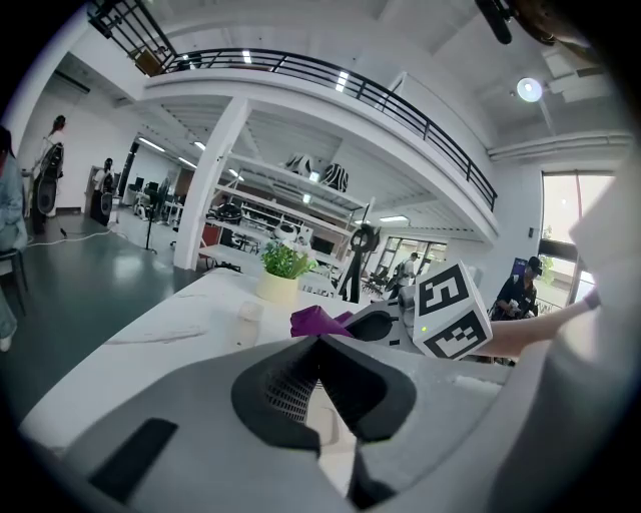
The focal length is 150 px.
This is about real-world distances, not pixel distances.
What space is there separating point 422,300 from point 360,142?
2.174m

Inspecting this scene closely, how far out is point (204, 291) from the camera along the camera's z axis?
0.333 m

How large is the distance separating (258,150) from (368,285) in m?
5.172

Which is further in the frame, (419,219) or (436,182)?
(419,219)

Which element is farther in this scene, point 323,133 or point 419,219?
point 419,219

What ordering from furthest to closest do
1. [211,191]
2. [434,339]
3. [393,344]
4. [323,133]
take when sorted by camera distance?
1. [323,133]
2. [211,191]
3. [393,344]
4. [434,339]

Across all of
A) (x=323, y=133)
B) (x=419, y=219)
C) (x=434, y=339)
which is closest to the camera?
(x=434, y=339)

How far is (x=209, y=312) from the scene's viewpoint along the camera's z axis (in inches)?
10.72

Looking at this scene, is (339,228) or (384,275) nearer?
(339,228)

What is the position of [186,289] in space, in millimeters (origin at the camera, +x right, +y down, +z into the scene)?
(-325, 78, 303)

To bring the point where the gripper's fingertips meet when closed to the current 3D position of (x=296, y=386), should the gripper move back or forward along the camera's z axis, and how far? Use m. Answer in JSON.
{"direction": "back", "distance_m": 0.032}

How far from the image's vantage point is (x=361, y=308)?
0.610 meters

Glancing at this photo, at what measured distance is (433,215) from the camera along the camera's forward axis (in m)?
3.069

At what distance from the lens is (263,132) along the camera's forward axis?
2.378m

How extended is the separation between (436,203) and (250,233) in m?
3.421

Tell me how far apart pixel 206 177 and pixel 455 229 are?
513.4 cm

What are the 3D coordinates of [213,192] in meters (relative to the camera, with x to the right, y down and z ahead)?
(-1.302, -0.819, 1.597)

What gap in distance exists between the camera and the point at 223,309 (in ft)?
0.991

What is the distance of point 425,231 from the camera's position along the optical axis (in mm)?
3943

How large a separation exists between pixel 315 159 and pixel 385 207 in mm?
2147

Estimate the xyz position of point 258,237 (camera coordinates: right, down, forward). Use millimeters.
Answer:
(-716, -244, 1770)

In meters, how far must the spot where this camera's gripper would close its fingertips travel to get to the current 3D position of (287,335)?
0.238

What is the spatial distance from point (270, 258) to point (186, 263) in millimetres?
1929

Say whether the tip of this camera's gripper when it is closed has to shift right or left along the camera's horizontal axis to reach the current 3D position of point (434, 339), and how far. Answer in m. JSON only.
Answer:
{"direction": "right", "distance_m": 0.095}

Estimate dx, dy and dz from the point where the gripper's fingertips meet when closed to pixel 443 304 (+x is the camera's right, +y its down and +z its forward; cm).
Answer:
(10.9, -1.0, 0.4)

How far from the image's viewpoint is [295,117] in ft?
4.938

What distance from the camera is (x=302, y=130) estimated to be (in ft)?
6.811
